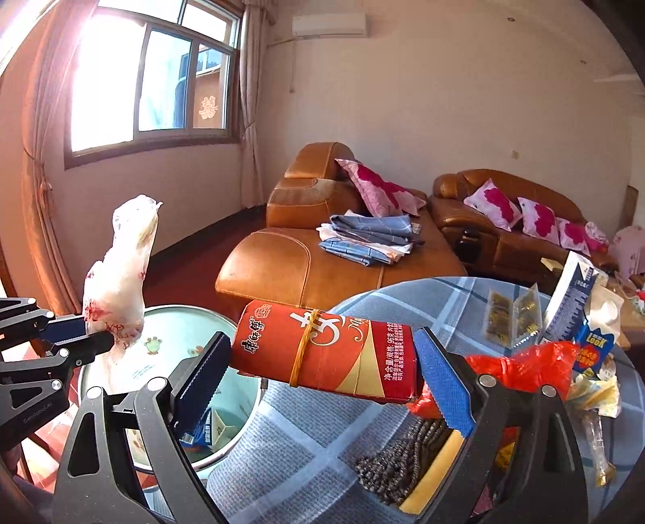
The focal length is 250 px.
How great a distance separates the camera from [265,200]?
8.942 feet

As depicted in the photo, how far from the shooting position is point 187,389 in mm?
67

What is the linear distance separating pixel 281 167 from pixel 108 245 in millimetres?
1958

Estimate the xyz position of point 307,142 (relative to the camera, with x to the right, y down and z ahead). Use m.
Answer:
(-0.124, -1.291, 2.415)

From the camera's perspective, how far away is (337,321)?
0.391 ft

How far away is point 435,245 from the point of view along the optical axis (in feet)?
3.543

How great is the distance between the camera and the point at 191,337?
30.0cm

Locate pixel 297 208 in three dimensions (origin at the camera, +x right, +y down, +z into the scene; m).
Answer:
(-0.106, -0.270, 1.190)

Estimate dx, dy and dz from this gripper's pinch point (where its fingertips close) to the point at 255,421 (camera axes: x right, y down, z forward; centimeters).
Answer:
(-4.9, 8.1, 2.7)

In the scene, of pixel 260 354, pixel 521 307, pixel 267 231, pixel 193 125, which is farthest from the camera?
pixel 193 125

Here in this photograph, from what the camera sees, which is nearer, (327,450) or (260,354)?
(260,354)

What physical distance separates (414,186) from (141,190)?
95.14 inches

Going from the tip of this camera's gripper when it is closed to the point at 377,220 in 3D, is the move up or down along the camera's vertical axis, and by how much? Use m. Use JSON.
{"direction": "up", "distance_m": 0.231}

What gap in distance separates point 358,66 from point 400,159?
111.1cm

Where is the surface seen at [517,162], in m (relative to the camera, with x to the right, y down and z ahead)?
(2.156, -1.105, 1.884)

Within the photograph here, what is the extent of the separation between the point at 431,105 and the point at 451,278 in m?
2.453

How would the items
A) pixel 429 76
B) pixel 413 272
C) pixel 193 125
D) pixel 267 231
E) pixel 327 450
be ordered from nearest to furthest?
pixel 327 450 → pixel 413 272 → pixel 267 231 → pixel 193 125 → pixel 429 76

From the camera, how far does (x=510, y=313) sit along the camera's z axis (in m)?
0.276

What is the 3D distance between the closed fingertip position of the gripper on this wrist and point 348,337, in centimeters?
2.1

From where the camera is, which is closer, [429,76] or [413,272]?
[413,272]

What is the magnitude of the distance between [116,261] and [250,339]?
0.356ft

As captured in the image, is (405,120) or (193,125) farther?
(405,120)

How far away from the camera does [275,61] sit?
2.057m

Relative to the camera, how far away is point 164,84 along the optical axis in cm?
122.0

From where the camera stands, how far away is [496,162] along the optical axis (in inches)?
77.79

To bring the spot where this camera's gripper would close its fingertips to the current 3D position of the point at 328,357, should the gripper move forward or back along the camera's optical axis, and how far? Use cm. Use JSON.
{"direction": "back", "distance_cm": 2.3}

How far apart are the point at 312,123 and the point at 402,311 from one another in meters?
2.552
